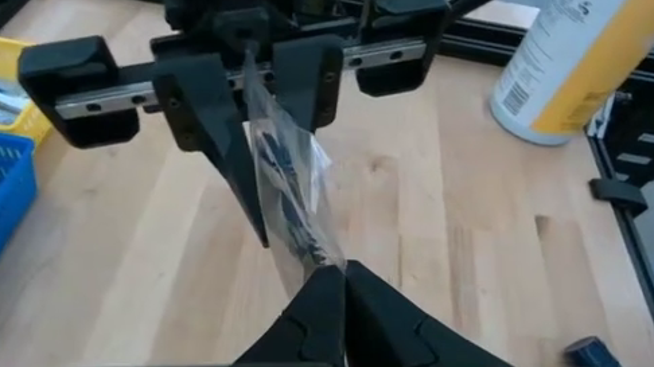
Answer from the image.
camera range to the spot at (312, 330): 6.9 cm
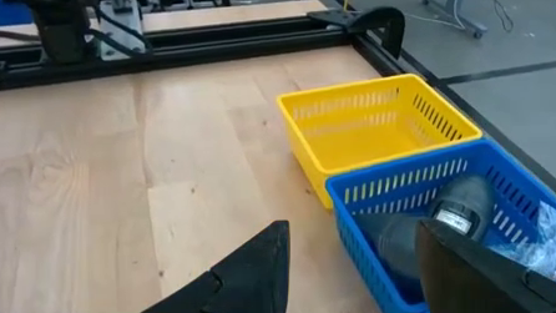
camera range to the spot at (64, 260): 30.6 cm
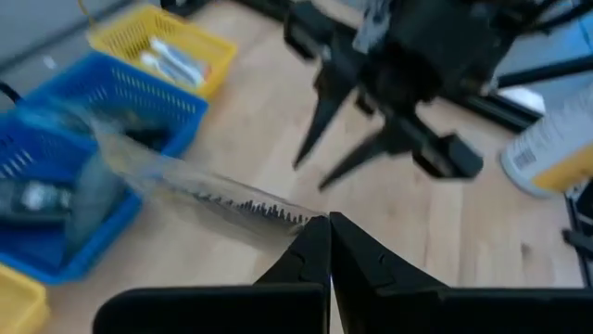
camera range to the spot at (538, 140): 45.0 cm
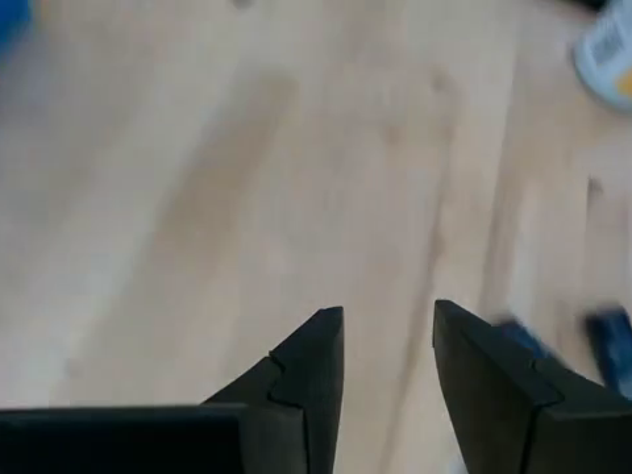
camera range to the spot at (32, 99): 29.6 cm
